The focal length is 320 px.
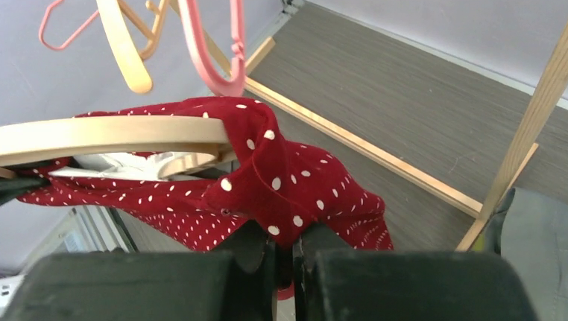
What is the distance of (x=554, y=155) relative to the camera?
0.470 meters

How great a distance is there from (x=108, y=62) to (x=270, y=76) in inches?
14.12

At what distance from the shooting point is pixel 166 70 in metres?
0.807

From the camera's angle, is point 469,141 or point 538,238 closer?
point 538,238

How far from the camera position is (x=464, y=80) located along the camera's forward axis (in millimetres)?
574

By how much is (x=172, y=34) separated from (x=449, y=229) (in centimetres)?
71.7

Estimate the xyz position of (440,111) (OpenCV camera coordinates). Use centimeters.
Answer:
(28.2, -8.8, 56.9)

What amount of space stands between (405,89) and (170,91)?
57.8 centimetres

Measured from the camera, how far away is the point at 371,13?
0.702m

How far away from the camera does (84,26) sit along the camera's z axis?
638mm

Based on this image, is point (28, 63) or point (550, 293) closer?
point (550, 293)

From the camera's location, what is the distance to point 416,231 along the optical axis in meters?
0.502

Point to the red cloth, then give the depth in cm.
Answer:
(277, 178), 10.3 cm

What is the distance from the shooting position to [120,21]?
26.3 cm

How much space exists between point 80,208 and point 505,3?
99.1 centimetres

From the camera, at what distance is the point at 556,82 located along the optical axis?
190 millimetres

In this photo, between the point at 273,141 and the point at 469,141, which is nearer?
the point at 273,141

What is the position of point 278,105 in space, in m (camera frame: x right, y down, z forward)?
(-0.012, -0.121, 0.708)
